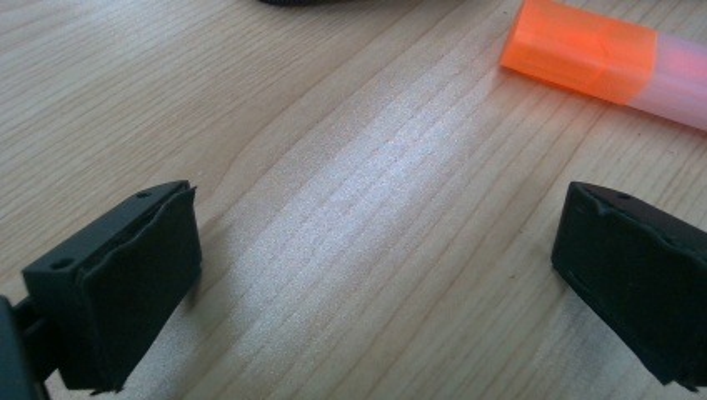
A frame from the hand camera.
**Depth to pixel (70, 154), please.**
Roughly 4.3 in

**Identify whichever of pixel (142, 65) and pixel (369, 309) lies farther from the camera.**
Pixel (142, 65)

**Give me the range from the camera to pixel (302, 380).**
Roughly 3.4 in

**Need depth of pixel (24, 64) from the camera.**
Roughly 4.8 in

**Does pixel (322, 44) fall at a range of less than 8.7 in from the camera? True or false?**
True

**how far away is pixel (539, 22) from the camera in this shot**
Roughly 4.3 in

